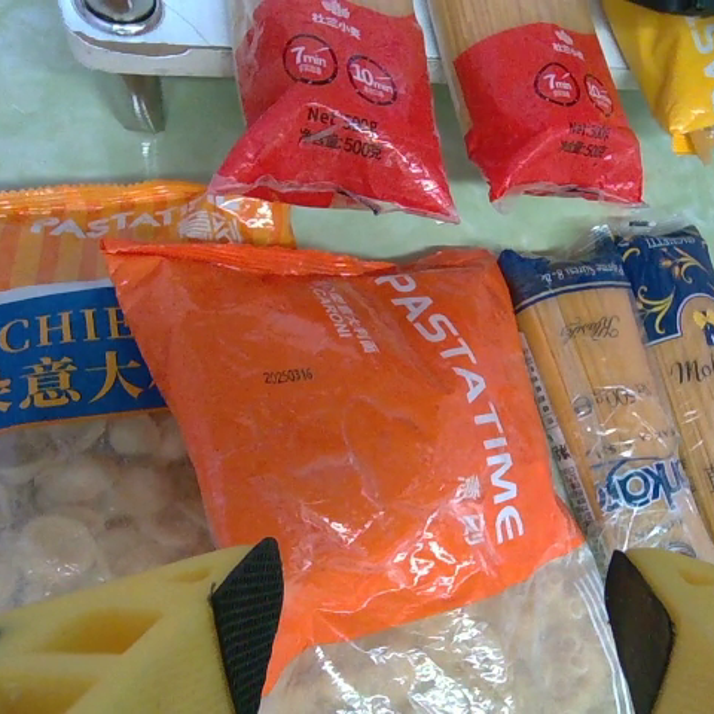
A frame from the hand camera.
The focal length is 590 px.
**Question:** How far do the arm's fingertips sit from the wide orange plastic pasta bag at pixel (350, 417), in cm? Just the number.
**Answer:** 10.0

